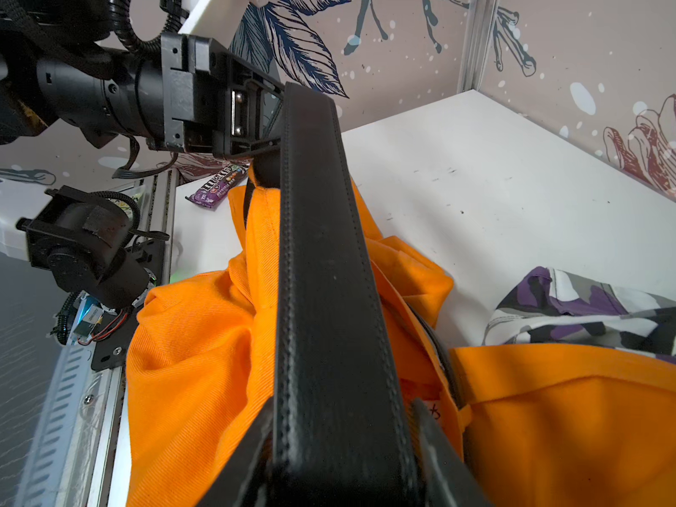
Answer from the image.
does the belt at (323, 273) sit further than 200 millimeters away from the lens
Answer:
no
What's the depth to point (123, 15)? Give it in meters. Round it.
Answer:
roughly 0.19 meters
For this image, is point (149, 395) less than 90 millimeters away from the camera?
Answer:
no
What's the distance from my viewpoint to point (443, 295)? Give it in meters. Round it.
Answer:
roughly 0.29 meters
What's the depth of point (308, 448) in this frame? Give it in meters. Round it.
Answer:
roughly 0.06 meters
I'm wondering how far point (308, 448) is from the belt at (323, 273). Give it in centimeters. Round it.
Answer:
roughly 5 centimeters
